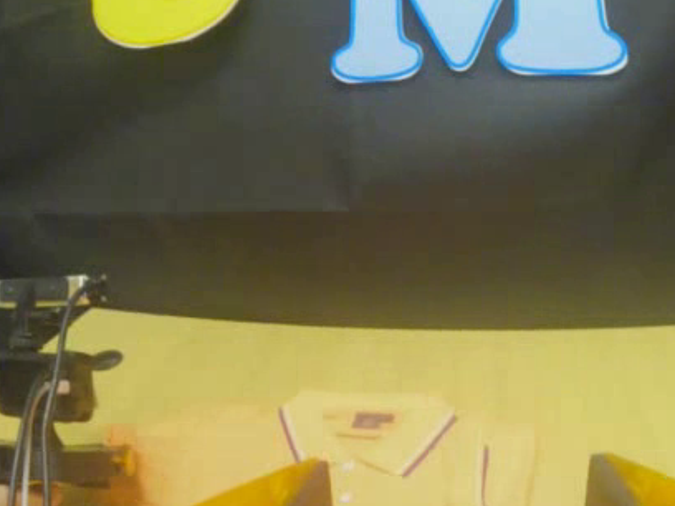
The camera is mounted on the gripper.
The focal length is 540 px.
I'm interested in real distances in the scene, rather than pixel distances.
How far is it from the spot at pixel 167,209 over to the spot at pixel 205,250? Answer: 9.1cm
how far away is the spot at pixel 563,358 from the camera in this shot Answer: 59.1cm
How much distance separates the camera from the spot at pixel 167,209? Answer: 76.3cm
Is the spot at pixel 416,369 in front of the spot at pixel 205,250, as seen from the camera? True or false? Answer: true
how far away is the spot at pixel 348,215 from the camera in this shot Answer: 69.1cm
